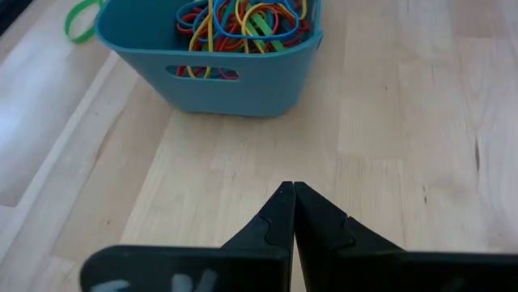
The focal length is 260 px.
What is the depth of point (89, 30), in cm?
28.7
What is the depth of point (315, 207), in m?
0.081
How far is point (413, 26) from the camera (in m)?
0.251
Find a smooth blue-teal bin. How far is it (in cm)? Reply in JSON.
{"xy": [135, 23], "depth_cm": 19.6}
